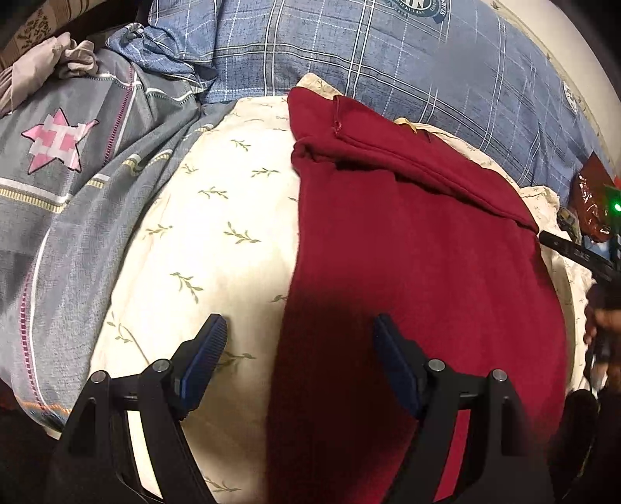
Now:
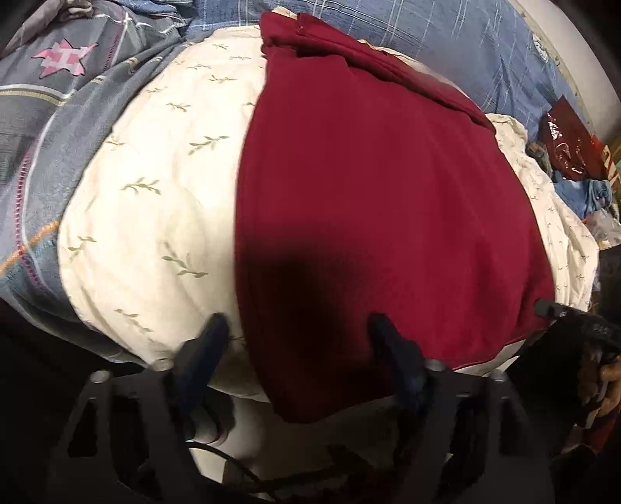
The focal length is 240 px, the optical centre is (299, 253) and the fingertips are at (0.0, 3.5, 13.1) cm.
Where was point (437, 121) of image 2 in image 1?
[483, 237]
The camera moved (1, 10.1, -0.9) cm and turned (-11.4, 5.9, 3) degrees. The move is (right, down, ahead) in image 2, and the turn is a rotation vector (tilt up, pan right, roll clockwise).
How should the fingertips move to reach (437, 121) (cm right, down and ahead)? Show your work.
Match in image 1: (483, 237)
Lens distortion: too large to triangulate
Depth: about 20.5 cm
Right of the camera: about 15.6 cm
Down from the camera: about -14.9 cm
Offset = (right, down, depth) - fingertips = (15.6, -14.9, 20.5) - (0.0, 3.5, 13.1) = (15.6, -18.4, 7.4) cm
Would the fingertips close on that exact spot? no
